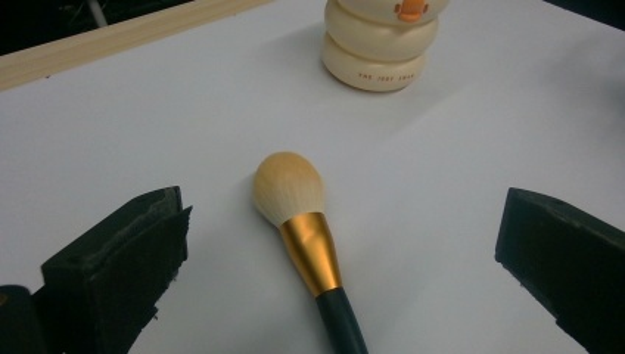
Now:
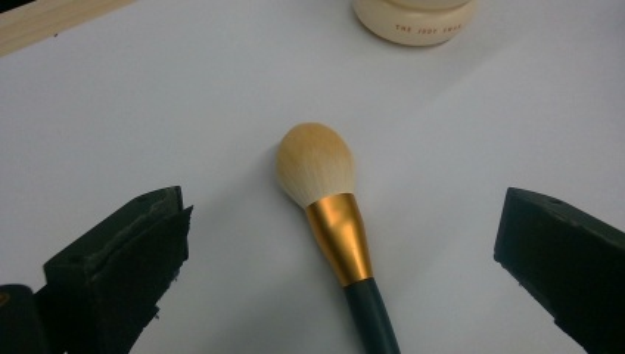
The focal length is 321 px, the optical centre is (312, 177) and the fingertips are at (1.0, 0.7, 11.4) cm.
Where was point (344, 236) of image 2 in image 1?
[315, 250]
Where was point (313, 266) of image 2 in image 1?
[286, 280]
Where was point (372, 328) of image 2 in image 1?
[342, 334]
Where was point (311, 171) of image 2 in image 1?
[285, 192]
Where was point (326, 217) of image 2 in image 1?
[298, 233]
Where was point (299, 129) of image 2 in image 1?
[274, 156]
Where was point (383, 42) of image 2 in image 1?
[349, 87]
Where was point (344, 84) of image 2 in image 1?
[314, 122]
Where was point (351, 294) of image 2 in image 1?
[322, 303]
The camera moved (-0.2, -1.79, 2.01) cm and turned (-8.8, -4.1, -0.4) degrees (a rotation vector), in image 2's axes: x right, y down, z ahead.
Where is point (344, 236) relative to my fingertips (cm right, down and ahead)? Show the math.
In image 1: (315, 250)
Lens distortion: small
Without the rotation = (315, 250) rotated by (8.8, 4.1, 0.4) degrees = (337, 200)
Parallax in y = 200 − 236 = -36 px
Pixels from centre = 200 − 177 = 23 px
Depth = (focal length × move down − pixels from centre × move ahead) ÷ parallax = (321 × (-1.79) − 23 × 2.01) ÷ (-36) = (-574.59 − 46.23) ÷ (-36) = -620.82 ÷ (-36) = 17.2 cm
Right of the camera = (x − centre x) × depth ÷ focal length = (344 − 312) × 17.2 ÷ 321 = 1.7 cm
Down from the camera = (y − centre y) × depth ÷ focal length = (236 − 177) × 17.2 ÷ 321 = 3.2 cm
From the fingertips = (right, down, depth) − fingertips = (1.7, 3.2, 17.2) − (1.0, 0.7, 11.4) = (0.7, 2.5, 5.8) cm
Is that point where the fingertips would close? no
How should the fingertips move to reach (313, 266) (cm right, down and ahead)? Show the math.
In image 1: (286, 280)
Lens distortion: small
Without the rotation = (286, 280) rotated by (8.8, 4.1, 0.4) degrees = (309, 227)
Parallax in y = 227 − 266 = -39 px
Pixels from centre = 227 − 177 = 50 px
Depth = (focal length × move down − pixels from centre × move ahead) ÷ parallax = (321 × (-1.79) − 50 × 2.01) ÷ (-39) = (-574.59 − 100.5) ÷ (-39) = -675.09 ÷ (-39) = 17.3 cm
Right of the camera = (x − centre x) × depth ÷ focal length = (313 − 312) × 17.3 ÷ 321 = 0.1 cm
Down from the camera = (y − centre y) × depth ÷ focal length = (266 − 177) × 17.3 ÷ 321 = 4.8 cm
From the fingertips = (right, down, depth) − fingertips = (0.1, 4.8, 17.3) − (1.0, 0.7, 11.4) = (-0.9, 4.1, 5.9) cm
Is that point where the fingertips would close? no
